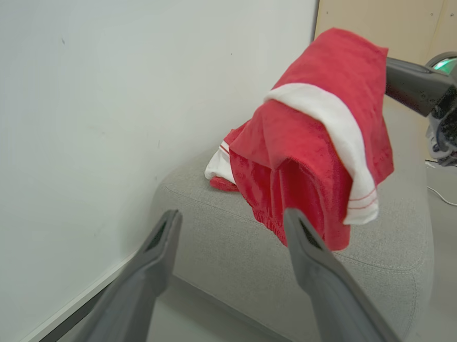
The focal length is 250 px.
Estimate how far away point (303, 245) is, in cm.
8.7
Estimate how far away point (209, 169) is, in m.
0.517
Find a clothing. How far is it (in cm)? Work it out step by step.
Position in the image: (310, 150)
Edge pixels: (270, 91), (375, 186)
Apparent size = sqrt((375 - 270)**2 + (186 - 91)**2) = 142 px
Actual size ~ 9.2 cm
Distance = focal length * actual size / apparent size = 250 * 9.2 / 142 = 16.2 cm
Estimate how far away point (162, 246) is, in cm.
8.3
